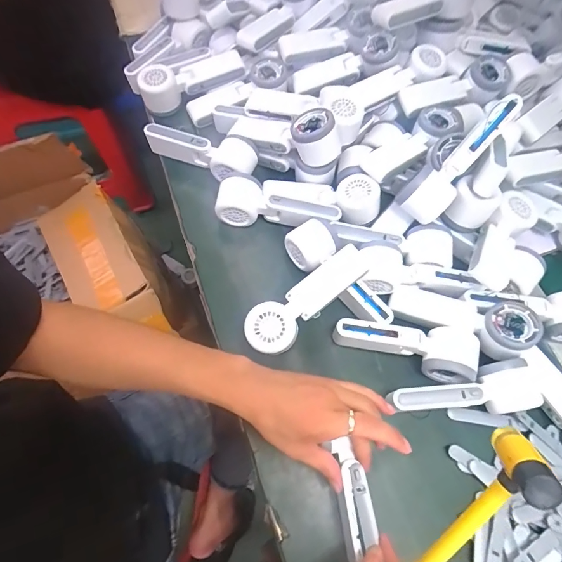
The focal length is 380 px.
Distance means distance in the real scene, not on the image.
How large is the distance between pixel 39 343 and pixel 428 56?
615 mm

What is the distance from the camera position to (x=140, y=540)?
445mm

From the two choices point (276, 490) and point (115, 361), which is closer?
point (115, 361)

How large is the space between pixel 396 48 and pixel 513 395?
486 mm

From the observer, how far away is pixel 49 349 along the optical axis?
0.339 m

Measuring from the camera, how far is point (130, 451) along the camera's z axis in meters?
0.467

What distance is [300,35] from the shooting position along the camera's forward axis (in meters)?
0.589

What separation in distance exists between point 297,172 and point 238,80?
178mm

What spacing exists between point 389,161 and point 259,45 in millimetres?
268

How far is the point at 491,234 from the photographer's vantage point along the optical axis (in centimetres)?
47.6

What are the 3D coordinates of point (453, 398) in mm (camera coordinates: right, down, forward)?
(191, 130, 416)

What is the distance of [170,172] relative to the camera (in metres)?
0.571

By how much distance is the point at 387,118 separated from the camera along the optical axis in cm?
56.3

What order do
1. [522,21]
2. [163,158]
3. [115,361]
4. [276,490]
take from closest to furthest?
1. [115,361]
2. [276,490]
3. [163,158]
4. [522,21]

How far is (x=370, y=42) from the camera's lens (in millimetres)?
545

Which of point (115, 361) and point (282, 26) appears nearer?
point (115, 361)

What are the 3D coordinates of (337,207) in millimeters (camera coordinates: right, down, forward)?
(76, -99, 505)

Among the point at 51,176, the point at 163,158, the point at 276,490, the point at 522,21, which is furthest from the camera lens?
the point at 51,176

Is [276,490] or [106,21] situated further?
[106,21]

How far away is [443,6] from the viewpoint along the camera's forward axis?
0.542m

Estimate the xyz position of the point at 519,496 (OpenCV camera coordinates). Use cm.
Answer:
(25.3, 22.9, 39.8)

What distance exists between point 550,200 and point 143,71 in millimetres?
618

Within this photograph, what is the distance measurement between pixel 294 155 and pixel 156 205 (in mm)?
839
